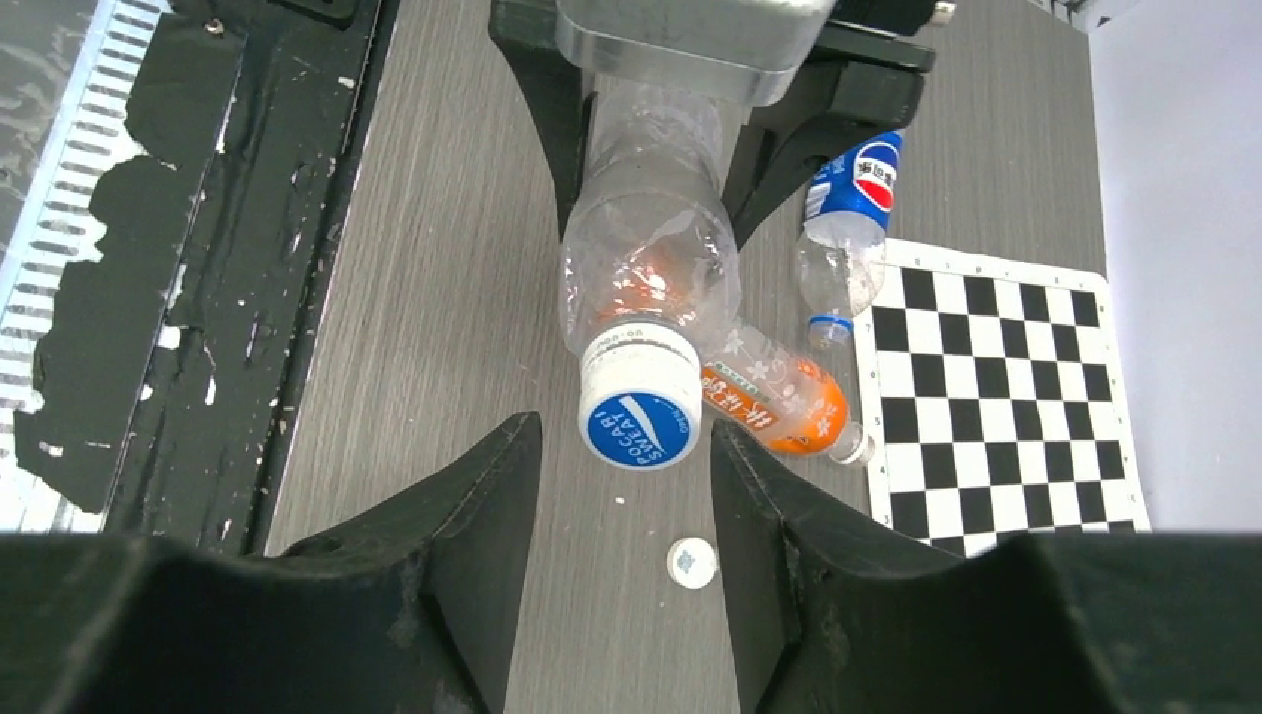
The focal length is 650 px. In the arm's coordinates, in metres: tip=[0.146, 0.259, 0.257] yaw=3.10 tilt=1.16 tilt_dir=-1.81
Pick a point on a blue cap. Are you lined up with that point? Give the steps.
Blue cap: pixel (640, 418)
Where the gripper would land if lowered vertically: (617, 432)
Gap right in the picture ≈ 0.005 m
Gap up in the picture ≈ 0.003 m
Picture right, in the arm's axes = (cos(yaw), sin(yaw)) = (cos(3.10), sin(3.10)) = (-0.999, 0.042)
Picture up, in the arm's axes = (-sin(yaw), cos(yaw)) = (-0.042, -0.999)
Move = gap right × picture right + gap up × picture up = 0.005 × (-0.999, 0.042) + 0.003 × (-0.042, -0.999) = (-0.005, -0.003) m
Target = tip + move = (0.146, 0.259) + (-0.005, -0.003) = (0.141, 0.256) m
Length of the move = √((-0.005)² + (-0.003)²) = 0.006 m
Lined up (within 0.02 m)? 0.006 < 0.02, so yes
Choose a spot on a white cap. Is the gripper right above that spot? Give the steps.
White cap: pixel (689, 560)
Where the gripper would land if lowered vertically: (617, 432)
Gap right in the picture ≈ 0.150 m
Gap up in the picture ≈ -0.046 m
Picture right, in the arm's axes = (cos(yaw), sin(yaw)) = (cos(3.10), sin(3.10)) = (-0.999, 0.042)
Picture up, in the arm's axes = (-sin(yaw), cos(yaw)) = (-0.042, -0.999)
Move = gap right × picture right + gap up × picture up = 0.150 × (-0.999, 0.042) + (-0.046) × (-0.042, -0.999) = (-0.148, 0.052) m
Target = tip + move = (0.146, 0.259) + (-0.148, 0.052) = (-0.002, 0.311) m
Length of the move = √((-0.148)² + 0.052²) = 0.157 m
Lined up (within 0.02 m)? 0.157 ≥ 0.02, so no
